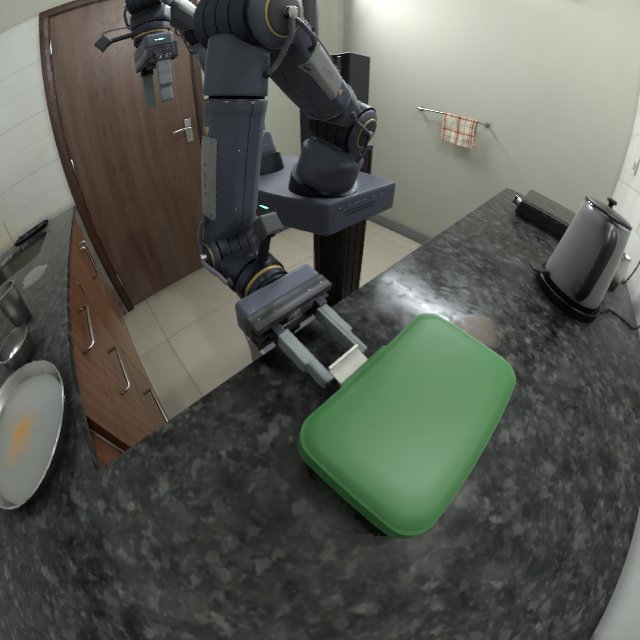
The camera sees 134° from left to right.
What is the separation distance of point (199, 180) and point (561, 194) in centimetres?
230.5

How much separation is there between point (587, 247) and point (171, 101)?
1.892 metres

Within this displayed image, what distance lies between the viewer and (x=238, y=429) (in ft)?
0.889

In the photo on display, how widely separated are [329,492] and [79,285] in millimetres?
951

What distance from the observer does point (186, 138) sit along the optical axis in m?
1.270

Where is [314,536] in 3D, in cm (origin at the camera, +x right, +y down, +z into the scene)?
(-0.5, 19.7, 19.6)

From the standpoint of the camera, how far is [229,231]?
0.321 metres

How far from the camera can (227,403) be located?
0.959 ft

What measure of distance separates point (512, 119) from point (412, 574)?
2.032 metres

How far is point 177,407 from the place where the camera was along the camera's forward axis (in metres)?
1.146

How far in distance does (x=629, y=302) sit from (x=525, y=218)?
459 millimetres

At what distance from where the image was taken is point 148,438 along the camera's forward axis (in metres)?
0.253

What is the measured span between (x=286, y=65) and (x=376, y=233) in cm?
213.4

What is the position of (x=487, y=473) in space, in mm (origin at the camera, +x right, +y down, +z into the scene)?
(181, 166, 225)

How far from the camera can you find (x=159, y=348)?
54.67 inches

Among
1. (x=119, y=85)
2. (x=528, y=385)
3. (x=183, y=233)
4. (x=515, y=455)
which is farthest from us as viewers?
(x=183, y=233)

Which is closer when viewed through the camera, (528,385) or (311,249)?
(528,385)

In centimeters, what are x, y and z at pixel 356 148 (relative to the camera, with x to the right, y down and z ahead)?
(7.2, -33.9, 46.6)

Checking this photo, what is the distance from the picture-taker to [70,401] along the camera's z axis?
0.887 feet

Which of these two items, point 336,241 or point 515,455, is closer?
point 515,455

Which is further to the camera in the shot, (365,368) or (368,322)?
(368,322)

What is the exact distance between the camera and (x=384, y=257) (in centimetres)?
198.9

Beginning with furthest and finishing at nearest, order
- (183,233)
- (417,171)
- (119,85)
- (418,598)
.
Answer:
(417,171), (183,233), (119,85), (418,598)
